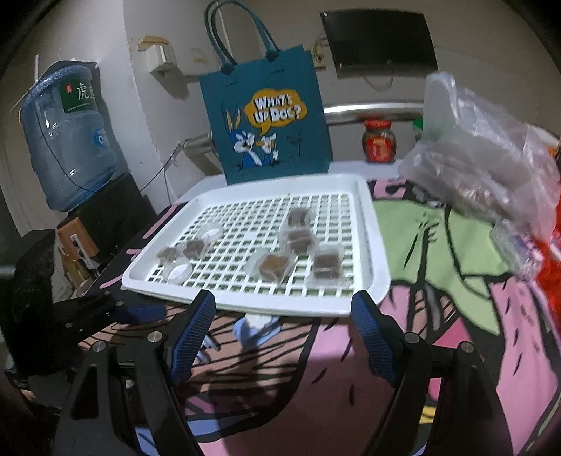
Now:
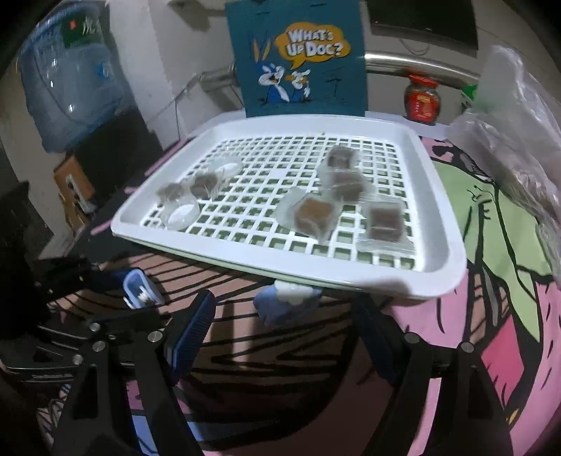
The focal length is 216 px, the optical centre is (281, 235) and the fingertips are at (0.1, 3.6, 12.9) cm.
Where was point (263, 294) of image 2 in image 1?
[237, 324]
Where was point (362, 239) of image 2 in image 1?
[309, 279]
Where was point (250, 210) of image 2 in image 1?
[229, 267]
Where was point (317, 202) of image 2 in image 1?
[275, 257]
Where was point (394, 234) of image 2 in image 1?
[333, 273]
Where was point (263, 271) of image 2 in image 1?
[236, 308]
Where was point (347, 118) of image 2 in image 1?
[307, 177]
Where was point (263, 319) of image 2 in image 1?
[240, 343]
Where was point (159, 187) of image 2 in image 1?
[158, 251]
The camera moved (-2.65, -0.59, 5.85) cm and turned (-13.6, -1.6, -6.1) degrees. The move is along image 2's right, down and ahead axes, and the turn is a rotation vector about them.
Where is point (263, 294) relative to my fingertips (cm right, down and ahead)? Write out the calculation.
In image 1: (237, 324)
Lens distortion: too large to triangulate
Estimated depth ≈ 12.1 cm
Right of the camera = (x - centre x) × depth / focal length = (263 - 281) × 12.1 / 216 = -1.0 cm
Down from the camera = (y - centre y) × depth / focal length = (294 - 235) × 12.1 / 216 = 3.3 cm
Offset = (right, down, depth) - fingertips = (-1.0, 3.3, 12.1) - (0.1, 3.6, 12.9) = (-1.1, -0.3, -0.8) cm
Would closing now pinch that exact spot? yes
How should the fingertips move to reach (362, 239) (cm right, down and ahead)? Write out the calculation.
In image 1: (309, 279)
Lens distortion: small
Corrected for the turn = (309, 279) rotated by (13.6, 1.6, 6.1) degrees = (312, 230)
Parallax in x = 312 - 362 = -50 px
Pixels from centre = 312 - 281 = 31 px
Depth = (focal length × move right - pixels from centre × move ahead) / parallax = (216 × (-2.65) - 31 × 5.85) / (-50) = (-572.4 - 181.35) / (-50) = -753.75 / (-50) = 15.1 cm
Right of the camera ≈ 5.9 cm
Down from the camera ≈ 0.3 cm
Offset = (right, down, depth) - fingertips = (5.9, 0.3, 15.1) - (0.1, 3.6, 12.9) = (5.8, -3.3, 2.2) cm
Would closing now pinch that exact spot? no
